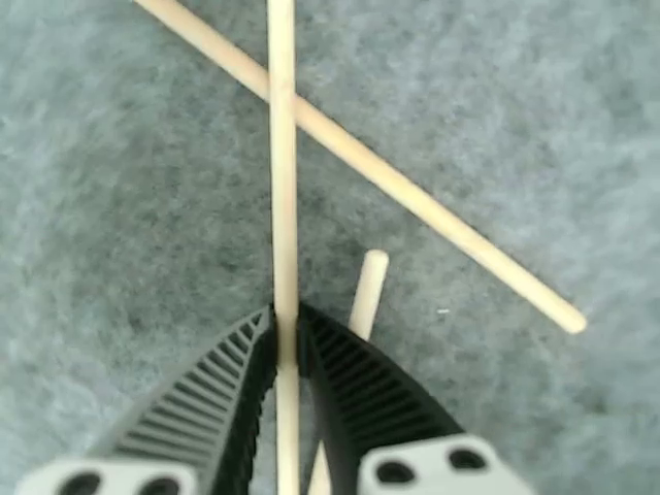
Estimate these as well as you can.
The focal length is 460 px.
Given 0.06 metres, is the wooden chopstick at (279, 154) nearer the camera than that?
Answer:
no
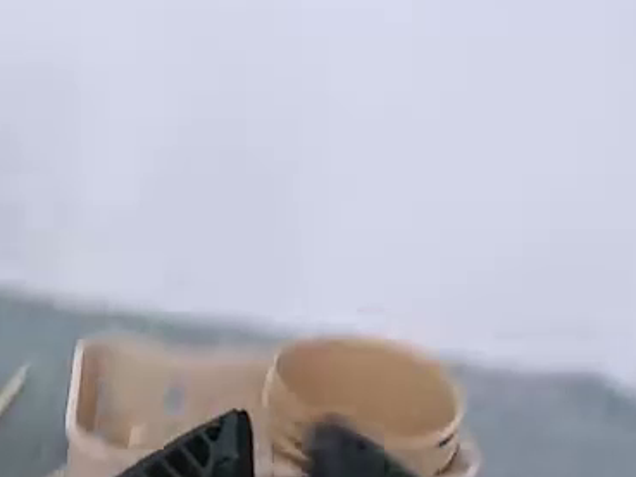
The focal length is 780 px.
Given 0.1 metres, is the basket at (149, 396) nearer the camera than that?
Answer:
no
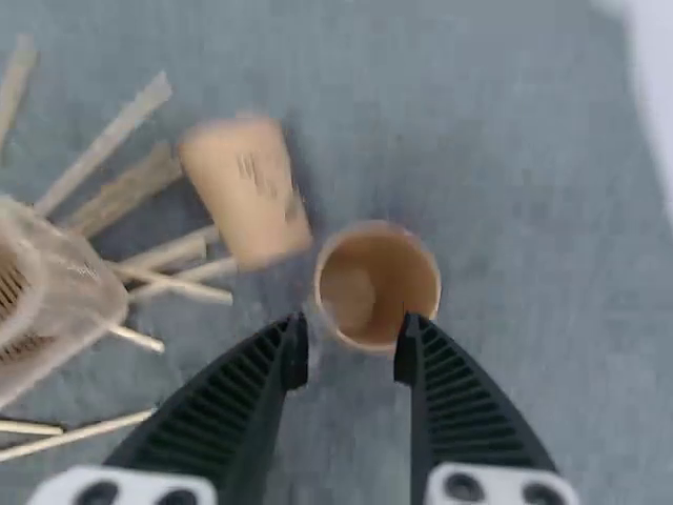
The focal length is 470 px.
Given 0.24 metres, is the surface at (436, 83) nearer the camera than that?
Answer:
no
